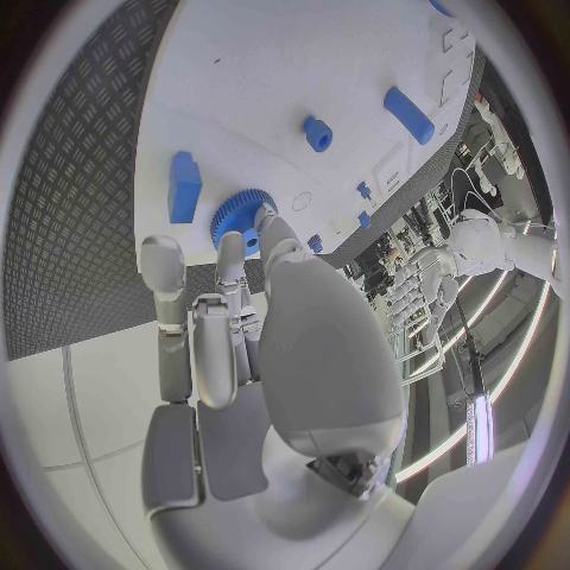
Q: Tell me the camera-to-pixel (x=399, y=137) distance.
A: 13.0 centimeters
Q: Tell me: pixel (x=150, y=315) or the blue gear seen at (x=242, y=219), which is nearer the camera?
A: the blue gear seen at (x=242, y=219)
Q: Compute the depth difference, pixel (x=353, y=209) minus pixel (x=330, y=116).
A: 16.9 centimeters
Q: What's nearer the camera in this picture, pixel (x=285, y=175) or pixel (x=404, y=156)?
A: pixel (x=285, y=175)
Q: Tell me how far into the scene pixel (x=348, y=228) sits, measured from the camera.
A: 31.7 centimeters
